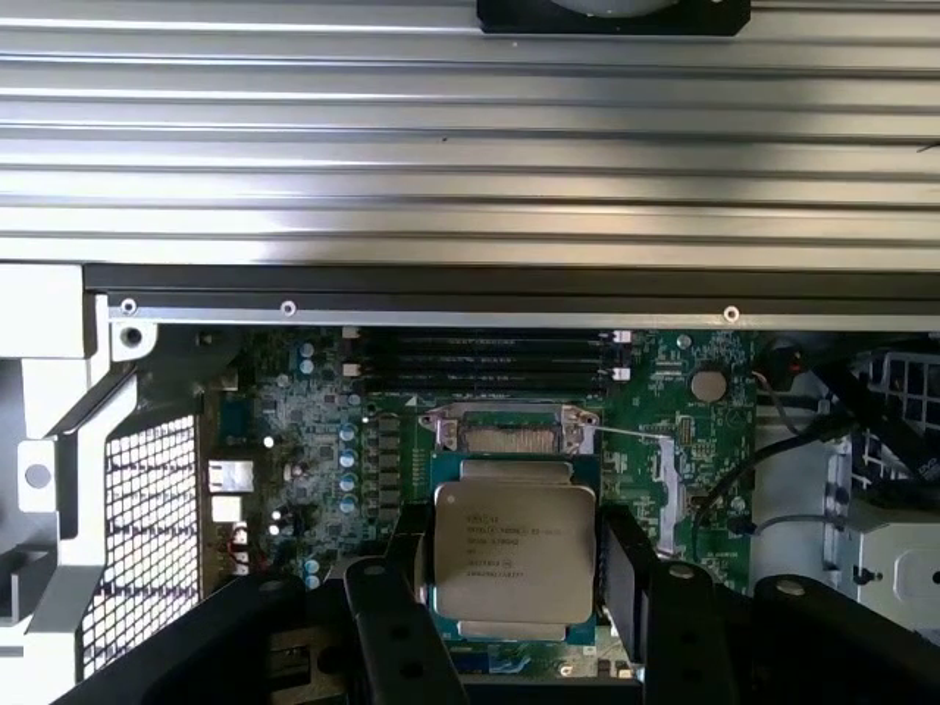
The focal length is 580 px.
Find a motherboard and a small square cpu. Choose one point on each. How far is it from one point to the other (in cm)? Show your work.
Motherboard: at (354, 422), depth ≈ 33.4 cm
Small square cpu: at (514, 525), depth ≈ 14.0 cm
Gap across the image ≈ 7.7 cm
Depth gap = 33.4 - 14.0 = 19.4 cm
Total distance = sqrt(gap across the image^2 + depth gap^2) = sqrt(7.7^2 + 19.4^2) = 20.9 cm
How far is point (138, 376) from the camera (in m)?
0.199
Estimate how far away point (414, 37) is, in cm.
34.6
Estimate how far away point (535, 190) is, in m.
0.351
